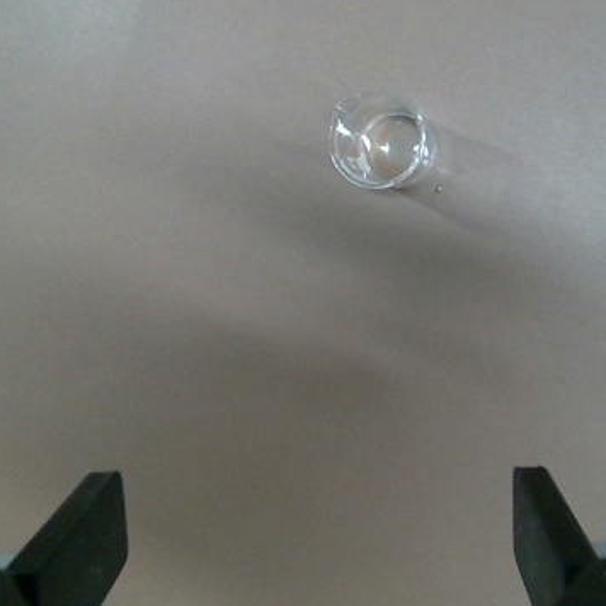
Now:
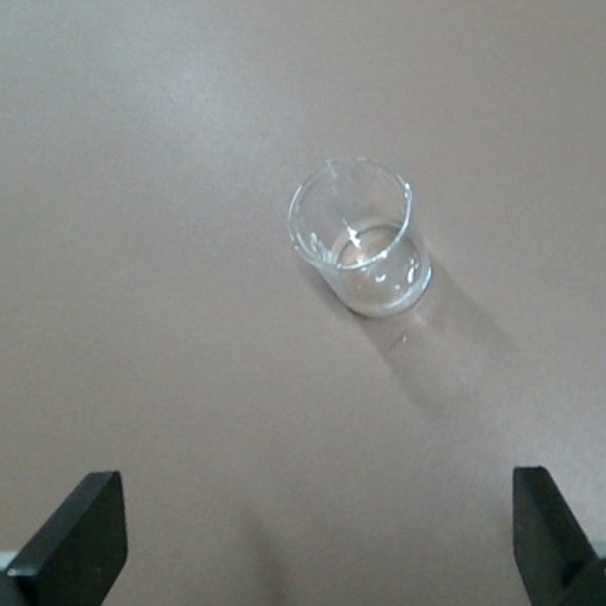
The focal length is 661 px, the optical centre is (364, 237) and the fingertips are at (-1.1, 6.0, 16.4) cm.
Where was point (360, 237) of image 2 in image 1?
[369, 133]
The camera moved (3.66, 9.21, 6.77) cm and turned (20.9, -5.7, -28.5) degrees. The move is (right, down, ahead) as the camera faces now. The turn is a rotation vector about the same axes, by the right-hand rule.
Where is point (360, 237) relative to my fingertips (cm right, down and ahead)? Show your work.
In image 1: (369, 133)
Lens distortion: small
With the camera's turn undone = (369, 133) rotated by (-20.9, 5.7, 28.5) degrees = (423, 399)
Shift in y = 399 - 237 = 162 px
Pixels from centre = 399 - 237 = 162 px
Depth = (focal length * move down - pixels from centre * move ahead) / shift = (661 * 9.21 - 162 * 6.77) / 162 = (6087.81 - 1096.74) / 162 = 4991.07 / 162 = 30.8 cm
Right of the camera = (x - centre x) * depth / focal length = (360 - 364) * 30.8 / 661 = -0.2 cm
Down from the camera = (y - centre y) * depth / focal length = (237 - 237) * 30.8 / 661 = 0.0 cm
Offset = (right, down, depth) - fingertips = (-0.2, 0.0, 30.8) - (-1.1, 6.0, 16.4) = (0.9, -6.0, 14.4) cm
If I closed now, would that point be between the fingertips? no
